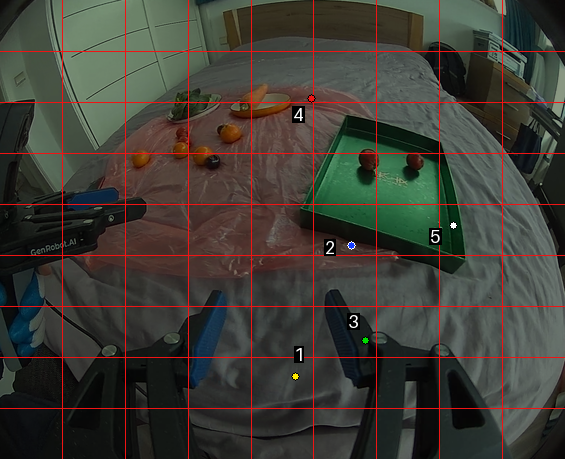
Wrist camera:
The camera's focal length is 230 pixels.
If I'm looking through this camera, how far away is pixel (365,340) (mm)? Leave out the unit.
76
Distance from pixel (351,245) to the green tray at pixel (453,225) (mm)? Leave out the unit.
172
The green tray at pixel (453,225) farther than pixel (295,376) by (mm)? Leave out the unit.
82
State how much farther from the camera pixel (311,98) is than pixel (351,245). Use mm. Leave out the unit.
295
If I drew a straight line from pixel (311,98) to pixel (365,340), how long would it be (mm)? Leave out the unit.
616
